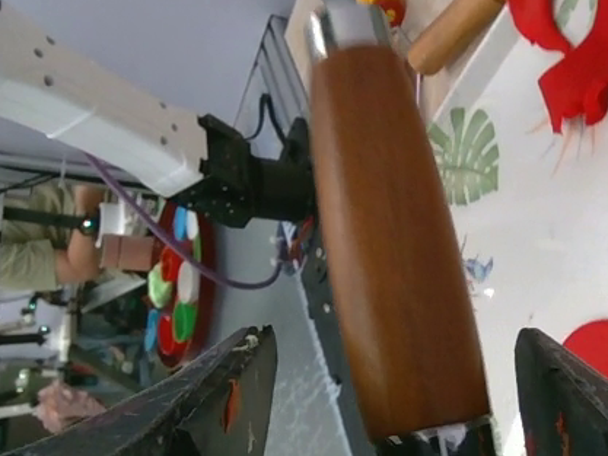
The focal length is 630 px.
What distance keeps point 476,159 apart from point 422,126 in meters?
0.317

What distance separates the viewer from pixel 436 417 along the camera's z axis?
98 mm

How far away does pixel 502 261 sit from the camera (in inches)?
15.07

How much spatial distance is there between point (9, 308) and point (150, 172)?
2.879m

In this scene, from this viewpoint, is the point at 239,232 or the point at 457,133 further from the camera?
the point at 239,232

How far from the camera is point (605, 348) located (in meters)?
0.296

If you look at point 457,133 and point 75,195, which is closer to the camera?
point 457,133

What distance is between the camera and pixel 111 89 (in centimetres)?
51.6

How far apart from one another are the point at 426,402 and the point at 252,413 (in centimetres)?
4.5

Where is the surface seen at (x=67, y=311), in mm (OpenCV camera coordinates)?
(-1040, 376, 3020)

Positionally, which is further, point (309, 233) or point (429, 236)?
point (309, 233)

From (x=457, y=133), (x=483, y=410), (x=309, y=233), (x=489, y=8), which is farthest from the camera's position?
(x=309, y=233)

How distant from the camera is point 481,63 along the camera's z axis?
0.411 metres

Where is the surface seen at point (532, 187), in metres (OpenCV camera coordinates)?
(0.137, -0.025, 0.363)

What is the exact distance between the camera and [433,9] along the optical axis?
0.495 meters

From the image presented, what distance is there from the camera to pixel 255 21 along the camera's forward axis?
87.3 centimetres

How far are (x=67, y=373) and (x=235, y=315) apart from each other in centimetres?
288.3

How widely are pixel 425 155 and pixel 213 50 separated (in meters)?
0.821

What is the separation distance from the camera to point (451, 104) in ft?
1.440

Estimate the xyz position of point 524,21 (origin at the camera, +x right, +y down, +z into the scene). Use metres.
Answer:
(0.135, -0.128, 0.375)

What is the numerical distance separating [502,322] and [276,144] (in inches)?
18.96

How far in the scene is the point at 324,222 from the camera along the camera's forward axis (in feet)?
0.395

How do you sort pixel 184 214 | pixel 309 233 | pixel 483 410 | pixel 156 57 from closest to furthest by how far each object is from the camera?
pixel 483 410, pixel 309 233, pixel 156 57, pixel 184 214
